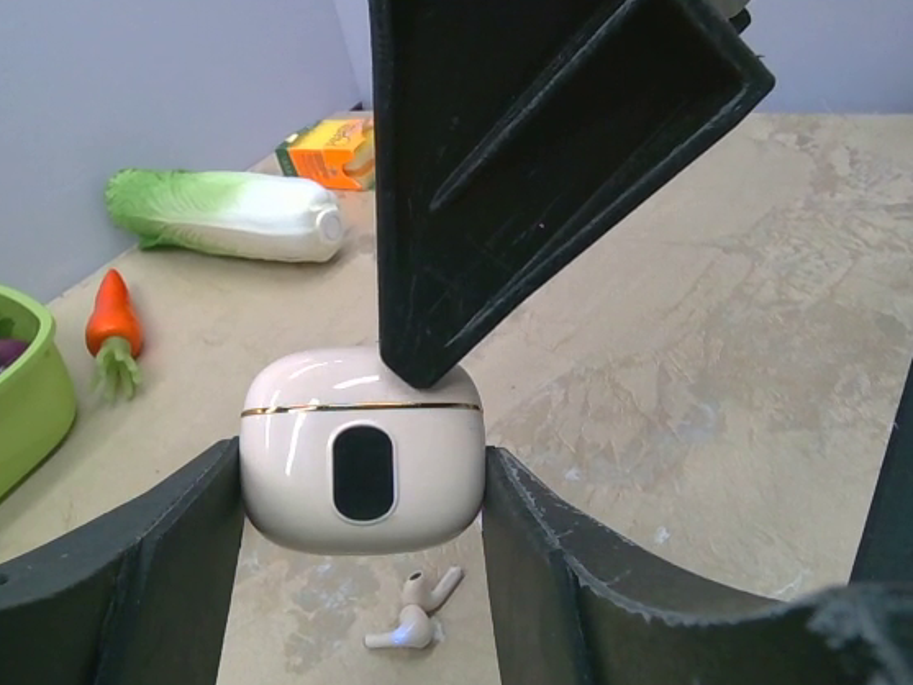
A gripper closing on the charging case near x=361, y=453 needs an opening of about 5.1 centimetres.
